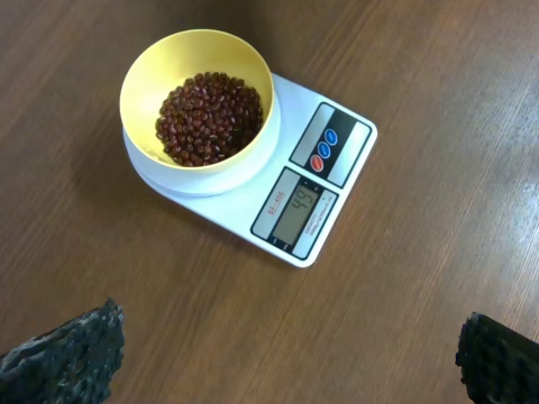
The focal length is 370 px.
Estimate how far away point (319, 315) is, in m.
0.320
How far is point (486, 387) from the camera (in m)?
0.087
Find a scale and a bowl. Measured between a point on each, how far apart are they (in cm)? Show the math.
Scale: pixel (294, 177), depth ≈ 32.9 cm
Bowl: pixel (198, 51), depth ≈ 30.9 cm
Offset in the image plane ≈ 13.5 cm
Depth offset = 32.9 - 30.9 = 2.0 cm
Straight-line distance = √(offset in the image plane² + depth offset²) = √(13.5² + 2.0²) = 13.6 cm
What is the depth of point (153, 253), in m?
0.336
